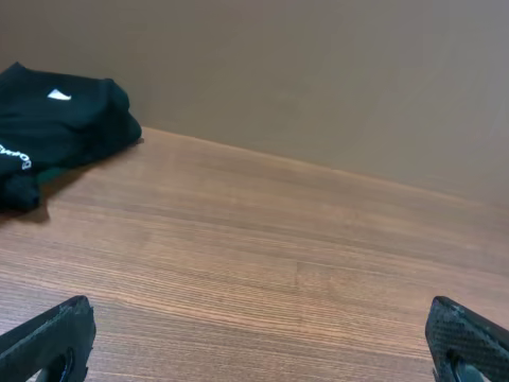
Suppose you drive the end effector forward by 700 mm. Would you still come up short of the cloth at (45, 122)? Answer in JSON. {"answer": false}
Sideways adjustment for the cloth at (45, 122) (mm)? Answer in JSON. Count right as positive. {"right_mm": -272}
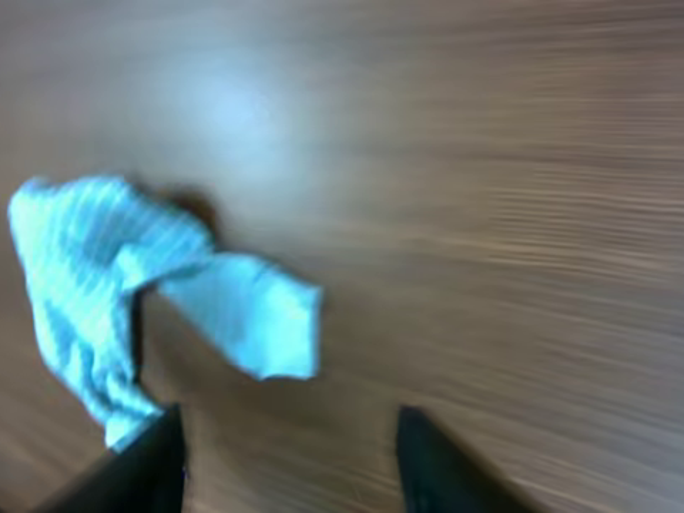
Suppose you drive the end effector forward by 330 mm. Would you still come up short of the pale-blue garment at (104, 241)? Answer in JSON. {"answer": false}
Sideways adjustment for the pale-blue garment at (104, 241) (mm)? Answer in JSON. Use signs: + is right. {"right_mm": -142}
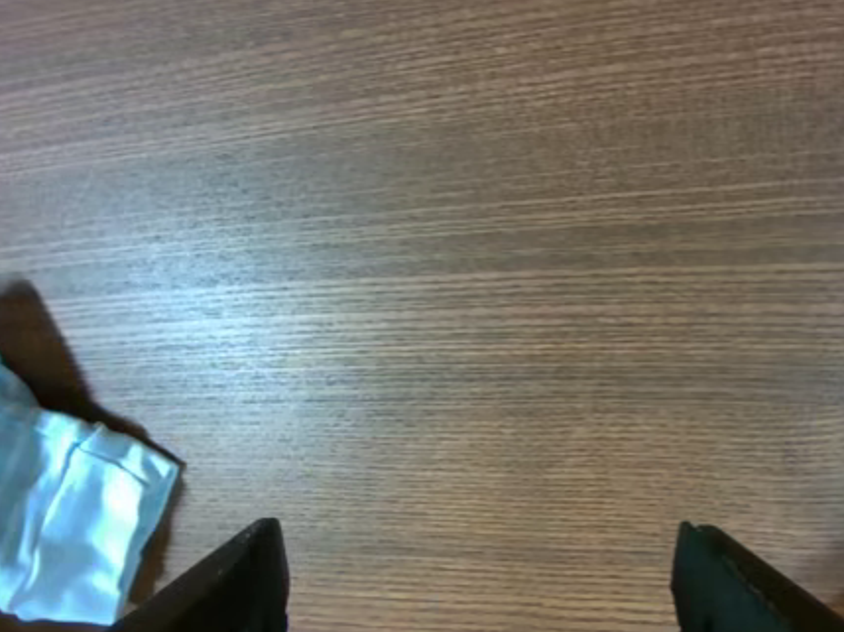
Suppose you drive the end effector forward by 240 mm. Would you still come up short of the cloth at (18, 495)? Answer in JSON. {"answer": false}
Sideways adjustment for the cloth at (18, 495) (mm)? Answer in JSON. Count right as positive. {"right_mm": -174}
